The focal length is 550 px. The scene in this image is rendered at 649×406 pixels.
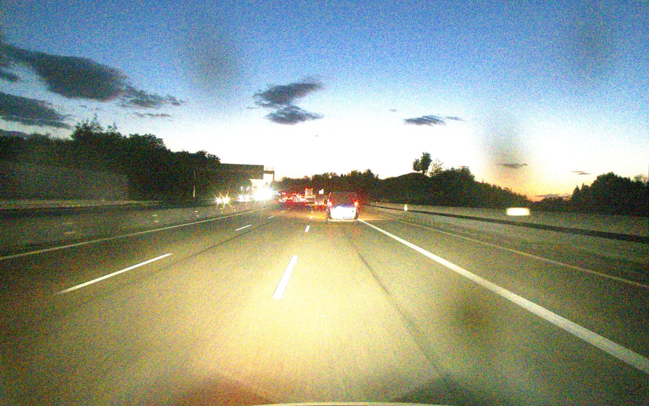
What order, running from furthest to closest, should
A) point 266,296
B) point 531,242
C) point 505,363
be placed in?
1. point 531,242
2. point 266,296
3. point 505,363

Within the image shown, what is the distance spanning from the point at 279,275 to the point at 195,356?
224 inches

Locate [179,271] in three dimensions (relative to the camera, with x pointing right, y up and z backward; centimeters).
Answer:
(-323, -147, -1172)

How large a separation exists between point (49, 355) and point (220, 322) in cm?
207

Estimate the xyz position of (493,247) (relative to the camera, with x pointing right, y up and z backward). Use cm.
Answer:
(545, -151, -1820)

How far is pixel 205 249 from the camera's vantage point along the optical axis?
17.0 m

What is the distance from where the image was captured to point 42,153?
74.3 metres

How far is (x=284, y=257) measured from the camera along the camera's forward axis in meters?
14.9

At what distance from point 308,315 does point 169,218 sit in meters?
27.1

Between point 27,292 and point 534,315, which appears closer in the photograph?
point 534,315

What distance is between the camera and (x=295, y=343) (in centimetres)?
603

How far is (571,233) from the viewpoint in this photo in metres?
14.3

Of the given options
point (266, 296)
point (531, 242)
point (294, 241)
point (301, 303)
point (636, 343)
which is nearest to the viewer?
point (636, 343)

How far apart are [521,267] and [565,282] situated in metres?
2.38

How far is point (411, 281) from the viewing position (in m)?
10.6

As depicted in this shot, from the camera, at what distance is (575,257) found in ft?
47.1

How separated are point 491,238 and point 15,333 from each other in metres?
18.3

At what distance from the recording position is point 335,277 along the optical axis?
36.5 ft

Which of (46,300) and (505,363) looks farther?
(46,300)

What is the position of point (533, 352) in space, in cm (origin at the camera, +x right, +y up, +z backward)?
(212, -151, -568)

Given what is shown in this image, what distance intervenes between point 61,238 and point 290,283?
12.1 metres

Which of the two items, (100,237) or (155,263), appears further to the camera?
(100,237)

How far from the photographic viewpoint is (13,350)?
5.59 m
